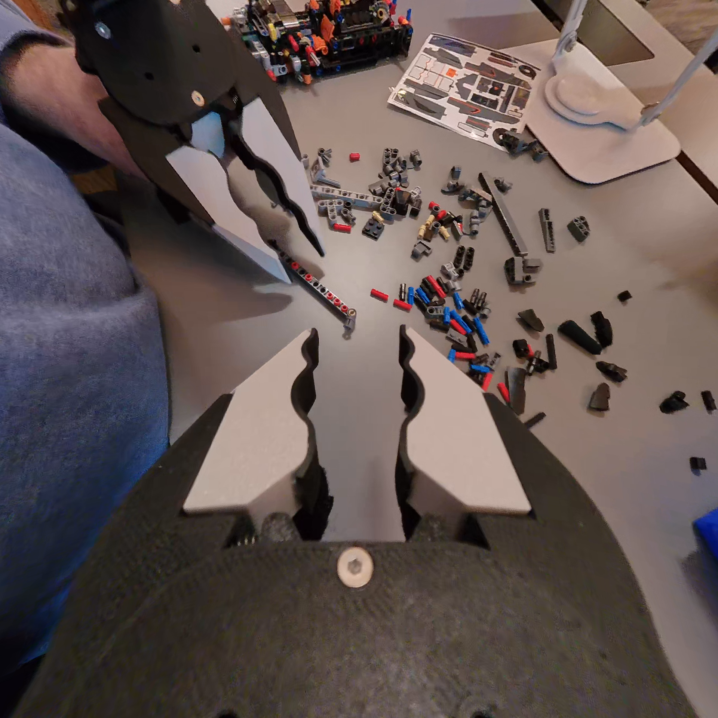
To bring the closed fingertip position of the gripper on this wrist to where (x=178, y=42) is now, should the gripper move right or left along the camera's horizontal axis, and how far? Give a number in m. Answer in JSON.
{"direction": "left", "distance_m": 0.097}

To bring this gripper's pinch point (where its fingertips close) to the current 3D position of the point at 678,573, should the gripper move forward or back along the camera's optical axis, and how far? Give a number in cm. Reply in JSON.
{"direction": "forward", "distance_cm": 5.3}

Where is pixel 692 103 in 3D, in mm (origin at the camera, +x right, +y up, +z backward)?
(427, 328, -387)

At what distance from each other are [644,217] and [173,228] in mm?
462

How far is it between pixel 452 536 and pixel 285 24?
0.451 m

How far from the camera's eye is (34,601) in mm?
154

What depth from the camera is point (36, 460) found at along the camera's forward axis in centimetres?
13.6

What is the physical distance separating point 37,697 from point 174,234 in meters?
0.290

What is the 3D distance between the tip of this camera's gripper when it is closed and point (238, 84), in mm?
170

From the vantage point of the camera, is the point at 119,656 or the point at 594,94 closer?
the point at 119,656

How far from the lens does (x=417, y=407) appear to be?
0.310ft

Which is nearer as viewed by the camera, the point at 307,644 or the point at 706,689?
the point at 307,644

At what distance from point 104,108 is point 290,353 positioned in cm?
17.4

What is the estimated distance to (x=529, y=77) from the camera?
366 millimetres

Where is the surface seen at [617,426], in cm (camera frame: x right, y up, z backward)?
(20.4, -5.3, -23.7)

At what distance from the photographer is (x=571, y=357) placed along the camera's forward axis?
0.254 metres

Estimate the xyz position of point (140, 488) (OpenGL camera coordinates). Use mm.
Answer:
(-48, -28, -66)

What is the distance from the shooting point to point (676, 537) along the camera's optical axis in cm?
21.3

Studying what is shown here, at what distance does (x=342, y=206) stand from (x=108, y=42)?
6.66 inches

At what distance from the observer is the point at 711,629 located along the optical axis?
19.6 cm

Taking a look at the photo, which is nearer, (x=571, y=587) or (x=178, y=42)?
(x=571, y=587)

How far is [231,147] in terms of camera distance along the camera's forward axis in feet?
0.716

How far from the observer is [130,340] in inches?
7.43

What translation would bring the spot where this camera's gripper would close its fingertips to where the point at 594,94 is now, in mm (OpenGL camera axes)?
(278, 298, -205)

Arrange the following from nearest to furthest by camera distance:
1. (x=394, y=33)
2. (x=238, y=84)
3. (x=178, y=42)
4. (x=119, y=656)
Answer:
(x=119, y=656)
(x=178, y=42)
(x=238, y=84)
(x=394, y=33)

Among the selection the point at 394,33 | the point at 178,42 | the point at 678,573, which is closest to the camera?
the point at 178,42

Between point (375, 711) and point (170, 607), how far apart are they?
3.2 cm
